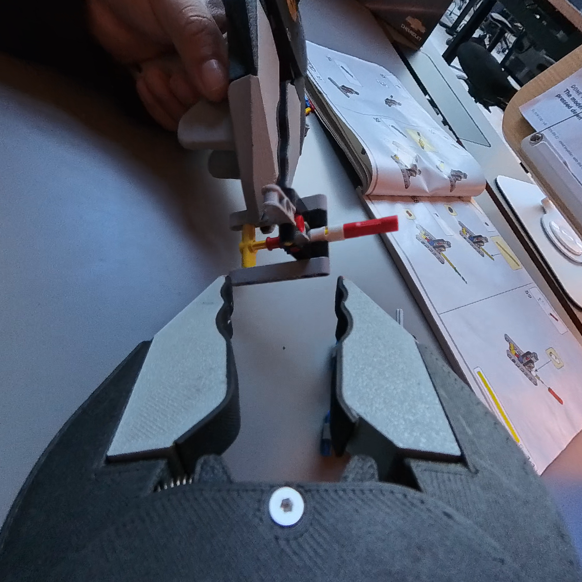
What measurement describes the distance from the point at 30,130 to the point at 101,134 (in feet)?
0.121

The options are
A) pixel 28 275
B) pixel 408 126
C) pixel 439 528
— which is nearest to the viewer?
pixel 439 528

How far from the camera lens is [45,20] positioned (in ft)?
0.608

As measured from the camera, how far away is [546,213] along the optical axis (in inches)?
18.02

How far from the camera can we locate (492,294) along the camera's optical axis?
292 mm

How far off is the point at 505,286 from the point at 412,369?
11.70 inches

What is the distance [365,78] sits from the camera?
16.32 inches

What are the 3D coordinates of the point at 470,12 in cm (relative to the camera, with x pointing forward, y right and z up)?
(386.5, 222.4, 343.4)

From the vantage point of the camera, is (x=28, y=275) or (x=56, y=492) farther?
(x=28, y=275)

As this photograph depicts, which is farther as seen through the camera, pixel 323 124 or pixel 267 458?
pixel 323 124

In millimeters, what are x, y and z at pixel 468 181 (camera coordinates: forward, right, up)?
(347, 205, 125)

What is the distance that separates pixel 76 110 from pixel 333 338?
23.1 centimetres

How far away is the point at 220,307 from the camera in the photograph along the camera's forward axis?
10.8cm

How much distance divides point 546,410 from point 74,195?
0.382m

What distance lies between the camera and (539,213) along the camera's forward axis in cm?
45.6

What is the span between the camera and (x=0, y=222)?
5.75 inches

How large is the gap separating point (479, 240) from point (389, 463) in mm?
342

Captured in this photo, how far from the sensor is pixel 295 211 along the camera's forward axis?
131 mm

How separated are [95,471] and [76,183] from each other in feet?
0.582

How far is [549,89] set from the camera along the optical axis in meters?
0.357

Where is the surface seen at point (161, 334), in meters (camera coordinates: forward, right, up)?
(0.093, -0.042, -0.015)

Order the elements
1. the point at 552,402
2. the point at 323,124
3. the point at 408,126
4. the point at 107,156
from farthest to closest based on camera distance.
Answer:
the point at 408,126, the point at 323,124, the point at 552,402, the point at 107,156

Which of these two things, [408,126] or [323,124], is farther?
[408,126]
